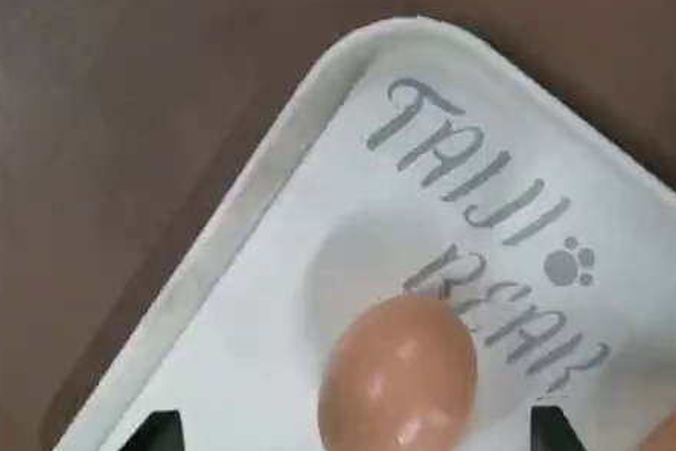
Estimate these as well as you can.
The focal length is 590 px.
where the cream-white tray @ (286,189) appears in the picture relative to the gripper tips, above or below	above
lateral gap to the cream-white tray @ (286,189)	left: 2.4 centimetres
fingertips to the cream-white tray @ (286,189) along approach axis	3.0 centimetres
